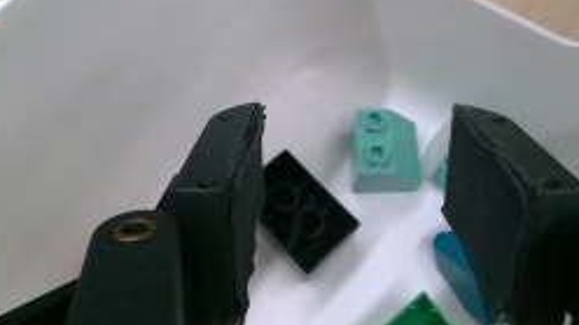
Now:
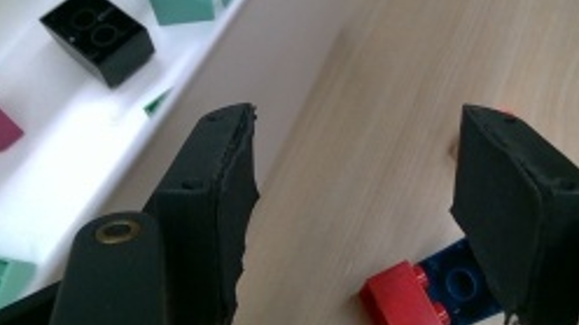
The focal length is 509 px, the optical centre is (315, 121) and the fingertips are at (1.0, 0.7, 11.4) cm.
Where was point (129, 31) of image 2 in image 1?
[340, 225]
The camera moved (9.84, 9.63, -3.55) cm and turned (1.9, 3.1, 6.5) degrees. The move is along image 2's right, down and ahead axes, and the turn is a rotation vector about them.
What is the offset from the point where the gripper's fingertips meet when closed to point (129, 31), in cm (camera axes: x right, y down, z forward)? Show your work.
Same point in image 1: (340, 225)
Lens distortion: small
With the camera's turn undone = (340, 225) rotated by (-1.9, -3.1, -6.5) degrees = (325, 241)
Disparity in y = 241 - 31 = 210 px
Pixels from centre = 241 - 121 = 120 px
Depth = (focal length × move down - pixels from centre × move ahead) / disparity = (509 × 9.63 - 120 × (-3.55)) / 210 = (4901.67 - (-426)) / 210 = 5327.67 / 210 = 25.4 cm
Right of the camera = (x - centre x) × depth / focal length = (129 - 315) × 25.4 / 509 = -9.3 cm
Down from the camera = (y - centre y) × depth / focal length = (31 - 121) × 25.4 / 509 = -4.5 cm
Offset = (right, down, depth) - fingertips = (-9.3, -4.5, 25.4) - (1.0, 0.7, 11.4) = (-10.3, -5.2, 14.0) cm
If I closed now, would that point be between the fingertips? no
